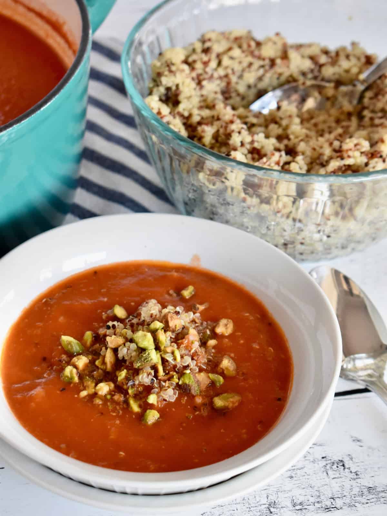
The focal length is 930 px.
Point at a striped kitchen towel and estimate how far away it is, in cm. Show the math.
Position in the image: (113, 148)
Endpoints: (103, 40), (121, 211)
Span in pixels = √((121 - 103)² + (211 - 40)²) = 172 px
True span ≈ 13.0 cm
Depth = focal length · true span / span in pixels = 930 · 13.0 / 172 = 70.3 cm
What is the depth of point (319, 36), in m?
0.741
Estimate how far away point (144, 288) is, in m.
0.566
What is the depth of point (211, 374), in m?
0.515
